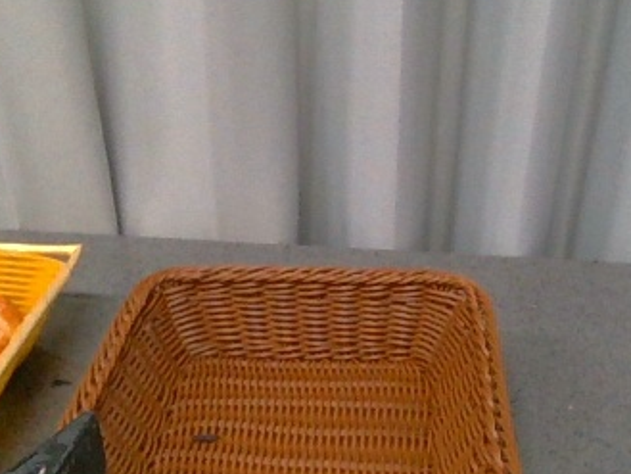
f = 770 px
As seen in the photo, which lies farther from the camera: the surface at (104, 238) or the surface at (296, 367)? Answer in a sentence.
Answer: Of the pair the surface at (104, 238) and the surface at (296, 367), the one farther out is the surface at (104, 238).
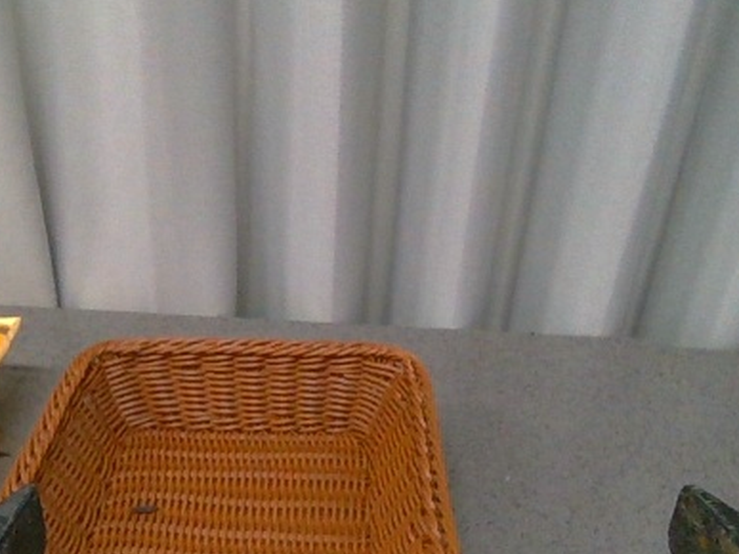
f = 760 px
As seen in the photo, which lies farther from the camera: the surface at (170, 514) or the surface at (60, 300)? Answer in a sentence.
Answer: Of the pair the surface at (170, 514) and the surface at (60, 300), the one farther out is the surface at (60, 300).
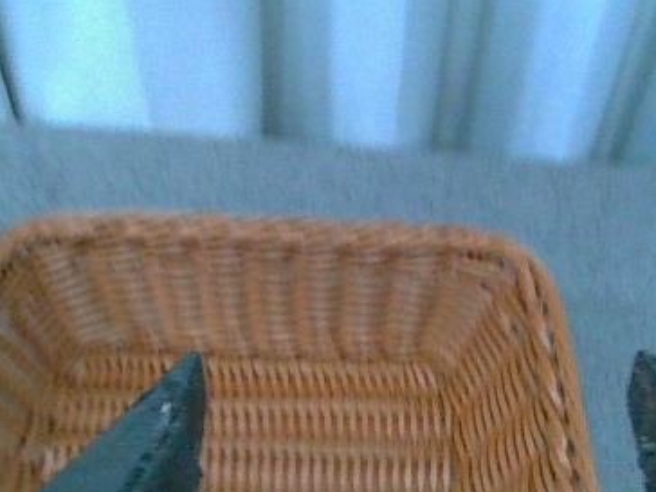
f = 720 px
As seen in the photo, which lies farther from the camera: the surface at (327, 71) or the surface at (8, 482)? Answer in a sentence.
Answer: Of the pair the surface at (327, 71) and the surface at (8, 482), the one farther out is the surface at (327, 71).
